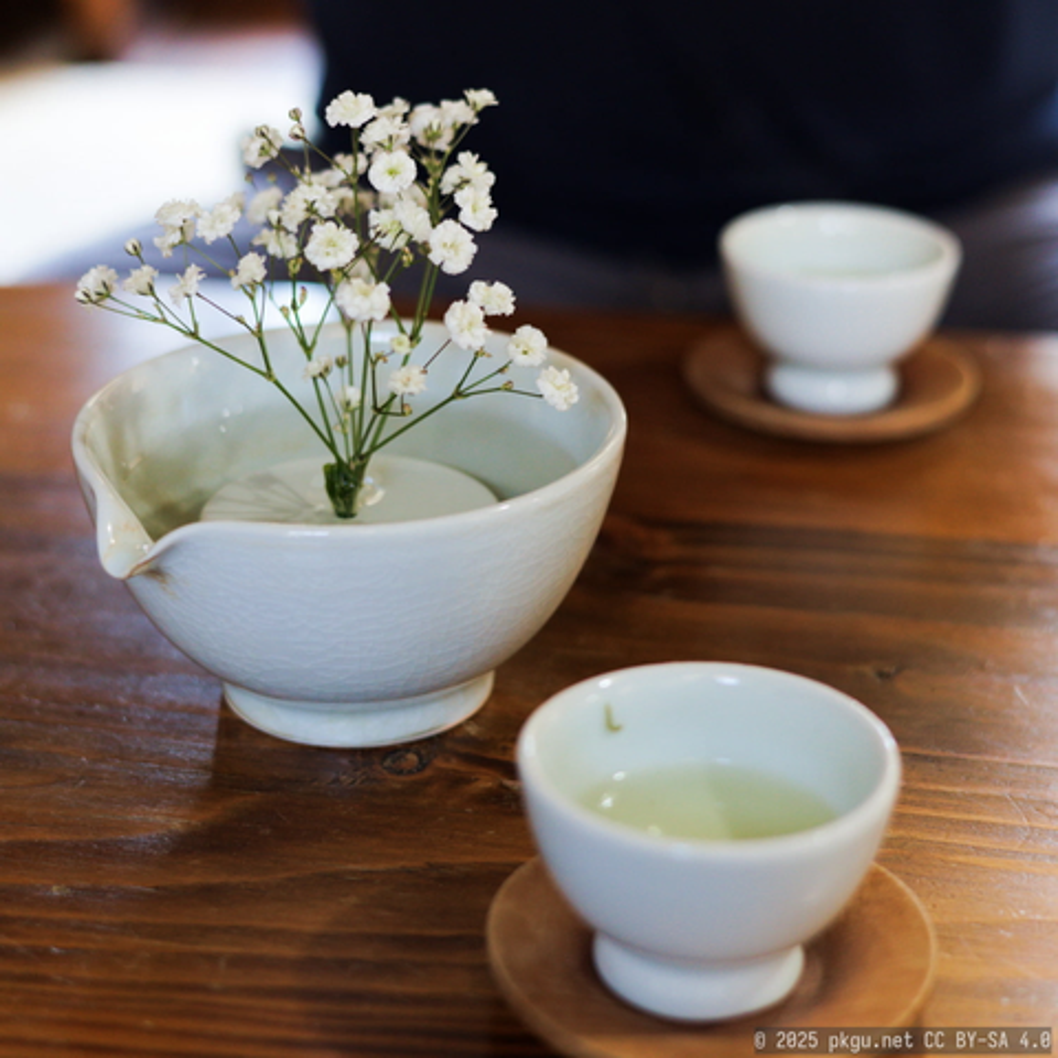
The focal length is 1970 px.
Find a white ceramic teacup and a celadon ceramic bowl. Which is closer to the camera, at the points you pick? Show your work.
White ceramic teacup: at (704, 882), depth ≈ 34.1 cm
Celadon ceramic bowl: at (342, 580), depth ≈ 40.2 cm
Comparison: 34.1 < 40.2
Answer: white ceramic teacup
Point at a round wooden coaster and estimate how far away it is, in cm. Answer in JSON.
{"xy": [907, 417], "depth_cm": 62.4}
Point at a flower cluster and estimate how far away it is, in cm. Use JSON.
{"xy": [355, 267], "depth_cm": 46.1}
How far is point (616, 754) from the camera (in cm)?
38.7
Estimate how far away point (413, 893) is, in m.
0.406
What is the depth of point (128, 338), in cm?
68.5
